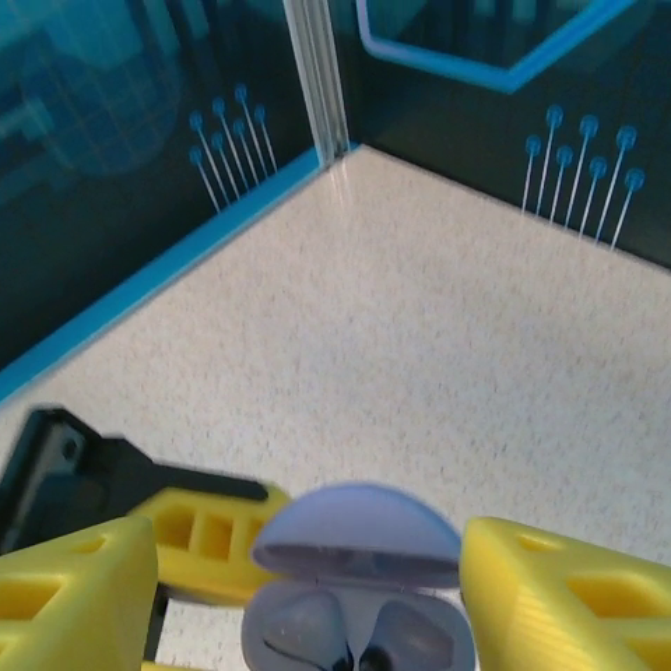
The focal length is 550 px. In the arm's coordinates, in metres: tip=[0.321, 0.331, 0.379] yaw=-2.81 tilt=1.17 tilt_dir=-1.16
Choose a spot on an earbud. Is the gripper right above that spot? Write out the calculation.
Earbud: at (305, 629)
Spot straight below the gripper: (333, 591)
Gap right in the image ≈ -0.007 m
Gap up in the image ≈ -0.007 m
Image right, in the arm's axes = (cos(yaw), sin(yaw)) = (cos(-2.81), sin(-2.81)) = (-0.946, -0.326)
Image up, in the arm's axes = (-sin(yaw), cos(yaw)) = (0.326, -0.946)
Move = gap right * image right + gap up * image up = -0.007 * (-0.946, -0.326) + (-0.007) * (0.326, -0.946) = (0.004, 0.009) m
Target = tip + move = (0.321, 0.331) + (0.004, 0.009) = (0.325, 0.340) m
Distance to move = sqrt(0.004^2 + 0.009^2) = 0.010 m
Lined up (within 0.02 m)? 0.010 < 0.02, so yes
